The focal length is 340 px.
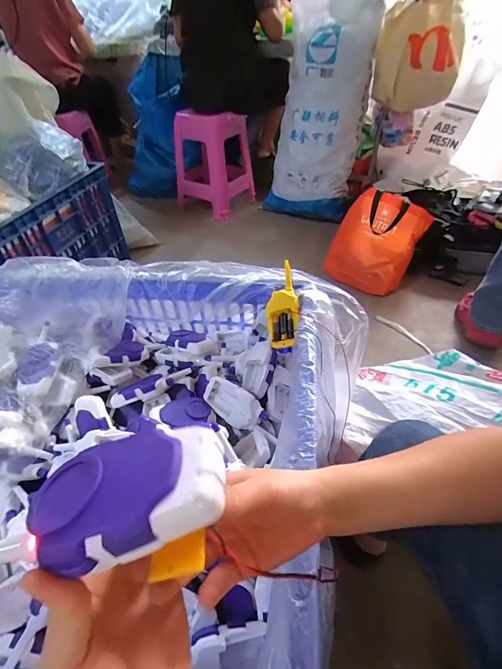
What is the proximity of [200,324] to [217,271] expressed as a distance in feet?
0.409

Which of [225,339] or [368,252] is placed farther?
[368,252]

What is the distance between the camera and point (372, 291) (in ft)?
4.296

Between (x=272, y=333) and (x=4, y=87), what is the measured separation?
1397mm

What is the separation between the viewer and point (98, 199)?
132.2 cm

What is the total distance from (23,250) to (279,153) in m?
1.237

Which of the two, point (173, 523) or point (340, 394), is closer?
point (173, 523)

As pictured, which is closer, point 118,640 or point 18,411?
point 118,640

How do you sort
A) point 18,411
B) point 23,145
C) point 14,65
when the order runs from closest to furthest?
point 18,411 → point 23,145 → point 14,65

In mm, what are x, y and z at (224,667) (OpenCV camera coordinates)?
(-31, 388, 382)

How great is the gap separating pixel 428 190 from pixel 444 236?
1.338 ft

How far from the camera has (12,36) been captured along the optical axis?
5.839ft

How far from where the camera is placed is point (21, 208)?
1.050m

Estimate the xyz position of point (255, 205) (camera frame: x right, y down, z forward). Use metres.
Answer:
(0.023, -0.700, 1.870)

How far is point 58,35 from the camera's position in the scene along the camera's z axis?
172.6 centimetres

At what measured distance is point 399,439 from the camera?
0.364 meters

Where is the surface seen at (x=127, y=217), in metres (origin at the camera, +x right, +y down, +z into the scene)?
(-0.595, -0.564, 1.645)

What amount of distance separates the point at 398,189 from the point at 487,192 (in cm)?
36.6

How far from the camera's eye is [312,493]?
0.813 feet

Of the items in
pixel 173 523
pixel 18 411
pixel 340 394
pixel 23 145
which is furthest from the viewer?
pixel 23 145

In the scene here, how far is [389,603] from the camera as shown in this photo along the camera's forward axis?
0.594 metres

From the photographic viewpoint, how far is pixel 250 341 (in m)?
0.765

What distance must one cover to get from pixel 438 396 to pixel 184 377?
48.8 centimetres
